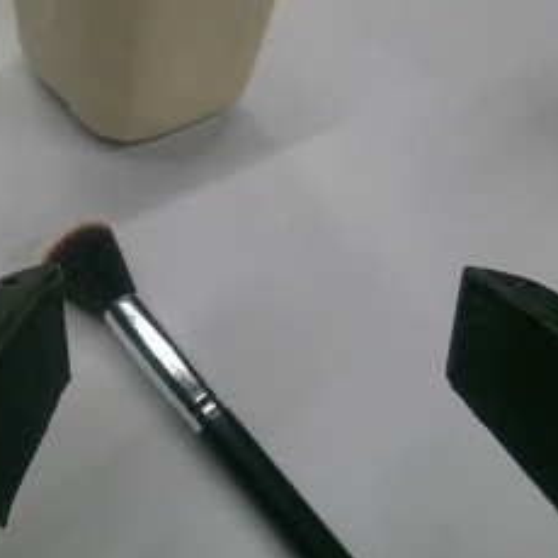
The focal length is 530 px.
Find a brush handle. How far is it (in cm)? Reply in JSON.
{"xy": [275, 496], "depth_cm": 14.3}
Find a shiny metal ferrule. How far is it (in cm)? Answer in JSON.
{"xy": [151, 345], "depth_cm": 15.8}
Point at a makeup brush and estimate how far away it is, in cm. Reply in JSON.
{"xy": [86, 248], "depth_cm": 16.7}
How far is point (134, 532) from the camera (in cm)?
14.0
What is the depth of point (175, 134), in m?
0.228
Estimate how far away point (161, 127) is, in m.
0.210
